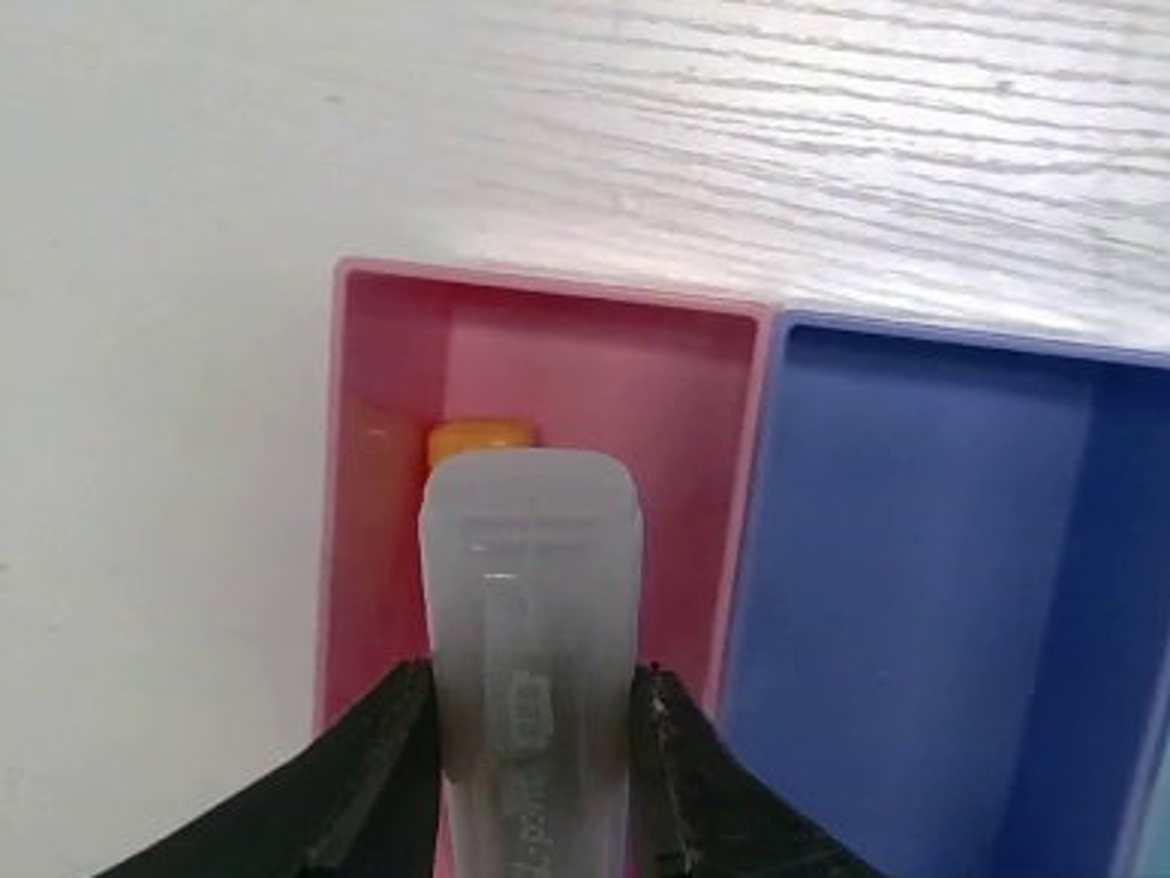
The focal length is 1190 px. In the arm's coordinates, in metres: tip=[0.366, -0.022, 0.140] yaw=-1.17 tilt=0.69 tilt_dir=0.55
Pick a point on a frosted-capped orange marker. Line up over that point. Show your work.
Frosted-capped orange marker: pixel (533, 554)
Going straight down, the gripper lands at: (536, 694)
Error right in the picture ~ 0.003 m
Error up in the picture ~ 0.022 m
Picture right, in the arm's axes = (cos(yaw), sin(yaw)) = (cos(-1.17), sin(-1.17)) = (0.390, -0.921)
Picture up, in the arm's axes = (-sin(yaw), cos(yaw)) = (0.921, 0.390)
Move = error right * picture right + error up * picture up = 0.003 * (0.390, -0.921) + 0.022 * (0.921, 0.390) = (0.021, 0.006) m
Target = tip + move = (0.366, -0.022) + (0.021, 0.006) = (0.387, -0.016) m
Length of the move = sqrt(0.021**2 + 0.006**2) = 0.022 m
Lined up to begin with (within 0.02 m)? 0.022 >= 0.02, so no
